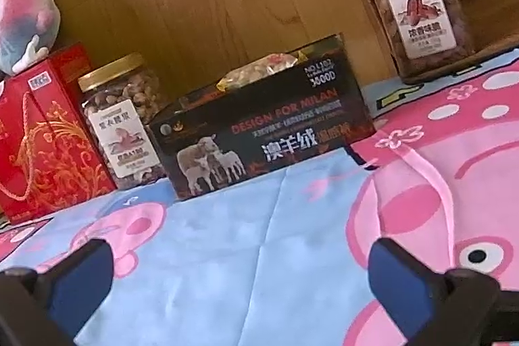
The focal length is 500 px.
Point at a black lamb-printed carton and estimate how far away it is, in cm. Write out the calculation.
Location: (216, 136)
Edge pixels: (159, 153), (357, 83)
Size in pixels = sqrt((357 - 159)^2 + (153 - 83)^2) = 210 px
Actual size ≈ 19.2 cm
Depth = focal length * actual size / size in pixels = 500 * 19.2 / 210 = 45.7 cm
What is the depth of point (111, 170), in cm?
60.8
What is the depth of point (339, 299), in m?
0.248
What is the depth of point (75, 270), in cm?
10.7
